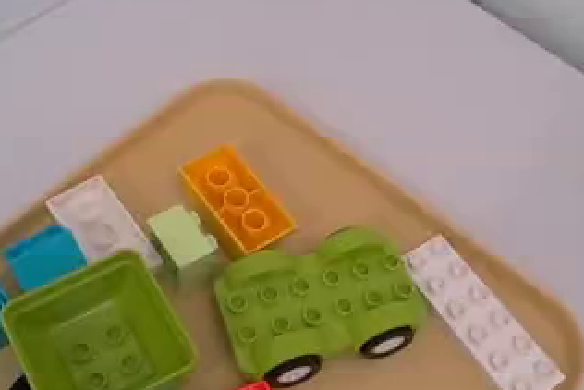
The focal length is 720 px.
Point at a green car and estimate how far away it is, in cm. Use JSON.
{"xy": [320, 300], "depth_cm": 34.8}
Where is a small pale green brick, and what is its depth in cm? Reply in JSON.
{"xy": [183, 235], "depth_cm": 34.8}
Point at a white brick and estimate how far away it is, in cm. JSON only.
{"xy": [481, 324], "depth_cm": 36.3}
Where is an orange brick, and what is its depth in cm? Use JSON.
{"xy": [237, 202], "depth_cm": 37.9}
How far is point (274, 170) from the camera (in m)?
0.412
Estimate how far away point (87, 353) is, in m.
0.315
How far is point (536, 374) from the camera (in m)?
0.352
